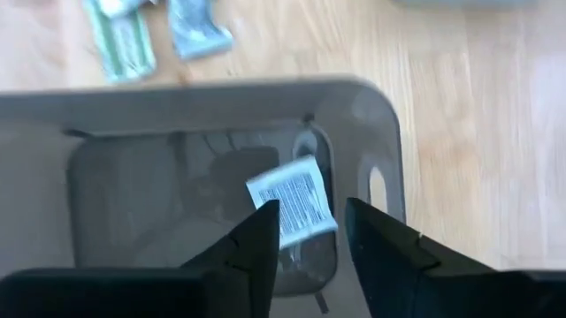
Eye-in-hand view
> The grey bin located at (x=388, y=132) is how far from the camera in centimetres?
20.5 cm
> The spot at pixel (x=149, y=176) is how far from the camera in centimetres?
19.1 cm
> The spot at pixel (x=186, y=60) is how far from the camera in centimetres?
19.2 cm
> The spot at pixel (x=484, y=41) is how far from the camera in centimetres?
21.0 cm
> The spot at pixel (x=478, y=178) is how far from the camera in centimetres?
21.1 cm
